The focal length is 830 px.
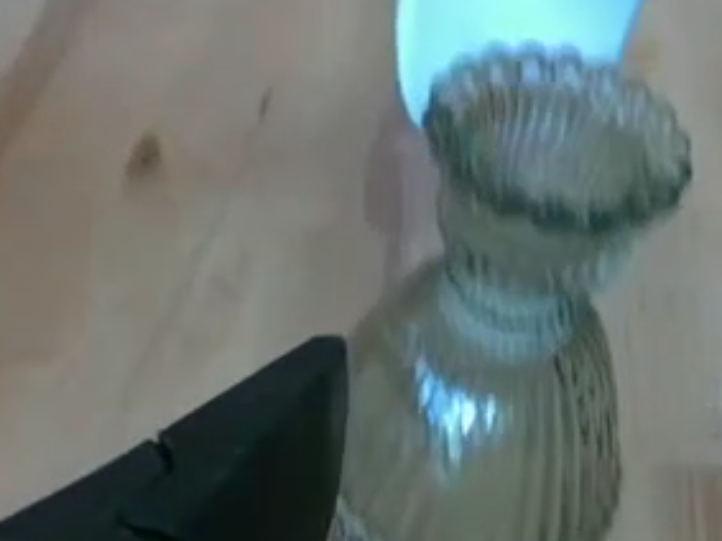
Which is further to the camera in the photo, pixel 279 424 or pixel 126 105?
pixel 126 105

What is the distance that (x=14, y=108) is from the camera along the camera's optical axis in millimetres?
251

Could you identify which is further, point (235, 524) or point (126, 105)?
point (126, 105)

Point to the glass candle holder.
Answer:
[498, 361]

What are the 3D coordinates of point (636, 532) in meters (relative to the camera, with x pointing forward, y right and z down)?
(0.176, 0.060, 0.057)

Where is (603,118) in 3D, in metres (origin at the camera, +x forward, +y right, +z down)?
(0.125, 0.038, -0.024)

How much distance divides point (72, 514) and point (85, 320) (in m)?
0.144

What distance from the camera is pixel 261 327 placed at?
0.675 feet

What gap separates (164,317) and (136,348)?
0.40 inches

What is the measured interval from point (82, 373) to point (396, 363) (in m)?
0.079

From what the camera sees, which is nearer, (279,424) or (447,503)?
(279,424)

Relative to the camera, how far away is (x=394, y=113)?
10.38 inches

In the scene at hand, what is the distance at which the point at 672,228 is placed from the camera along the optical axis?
0.238 metres

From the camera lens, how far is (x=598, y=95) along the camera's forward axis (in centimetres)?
12.6

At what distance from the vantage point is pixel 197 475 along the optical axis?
71mm

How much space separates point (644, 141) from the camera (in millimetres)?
121

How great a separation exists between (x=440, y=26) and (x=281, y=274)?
79mm

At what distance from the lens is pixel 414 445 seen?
15.4 cm

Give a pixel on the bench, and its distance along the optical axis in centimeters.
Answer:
[26, 144], 24.1 centimeters
